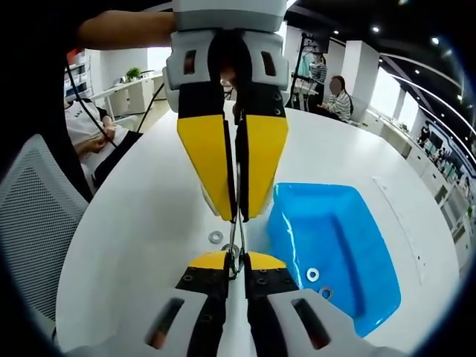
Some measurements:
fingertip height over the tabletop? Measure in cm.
The fingertips are 2.7 cm off the tabletop.

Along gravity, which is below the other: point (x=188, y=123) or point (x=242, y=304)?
The one that's lower is point (x=242, y=304).

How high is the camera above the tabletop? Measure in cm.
The camera is 15.7 cm above the tabletop.

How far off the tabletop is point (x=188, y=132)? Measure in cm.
Point (x=188, y=132) is 12.8 cm above the tabletop.

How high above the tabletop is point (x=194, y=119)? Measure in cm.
Point (x=194, y=119) is 13.2 cm above the tabletop.

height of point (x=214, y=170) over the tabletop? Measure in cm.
Point (x=214, y=170) is 11.6 cm above the tabletop.

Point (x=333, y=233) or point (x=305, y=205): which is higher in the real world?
Of point (x=333, y=233) and point (x=305, y=205), point (x=305, y=205) is higher.

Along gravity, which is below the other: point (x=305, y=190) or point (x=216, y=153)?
The one that's lower is point (x=305, y=190).

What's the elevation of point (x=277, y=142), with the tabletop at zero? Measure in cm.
Relative to the tabletop, the height of point (x=277, y=142) is 12.6 cm.

